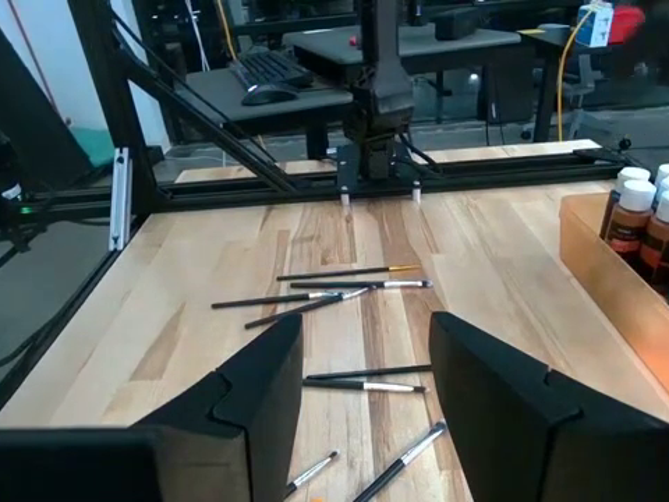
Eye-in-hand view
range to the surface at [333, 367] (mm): 397
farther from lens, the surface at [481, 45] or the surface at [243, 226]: surface at [481, 45]
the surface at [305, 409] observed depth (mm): 359
